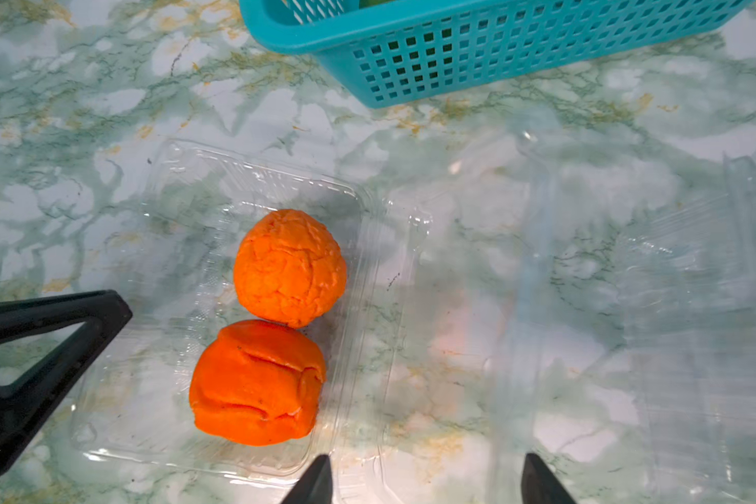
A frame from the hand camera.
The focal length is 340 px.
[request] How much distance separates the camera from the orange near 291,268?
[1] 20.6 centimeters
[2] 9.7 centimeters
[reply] [1]
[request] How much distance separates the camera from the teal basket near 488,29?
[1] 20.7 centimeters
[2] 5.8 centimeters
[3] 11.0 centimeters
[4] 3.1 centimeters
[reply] [1]
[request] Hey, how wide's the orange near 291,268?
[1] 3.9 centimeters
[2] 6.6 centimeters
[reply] [2]
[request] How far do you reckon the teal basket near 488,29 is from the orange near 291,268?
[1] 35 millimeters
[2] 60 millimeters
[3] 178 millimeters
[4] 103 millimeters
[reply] [3]
